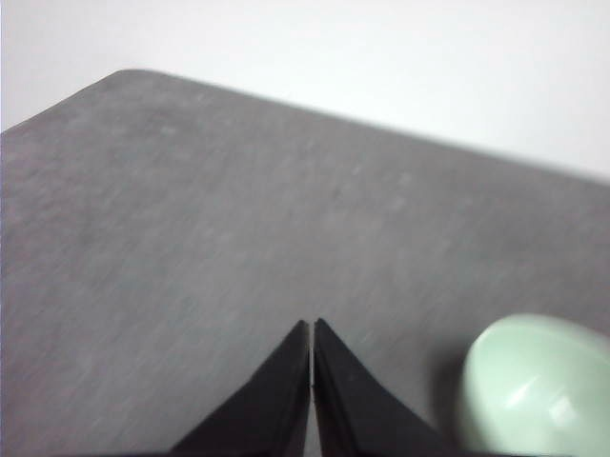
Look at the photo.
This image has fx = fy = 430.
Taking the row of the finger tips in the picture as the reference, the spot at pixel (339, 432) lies below it.
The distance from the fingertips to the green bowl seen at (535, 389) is 23.5 centimeters.
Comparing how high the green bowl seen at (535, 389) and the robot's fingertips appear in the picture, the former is lower.
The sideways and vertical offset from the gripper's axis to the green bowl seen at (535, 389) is 14.7 centimeters right and 13.1 centimeters down.
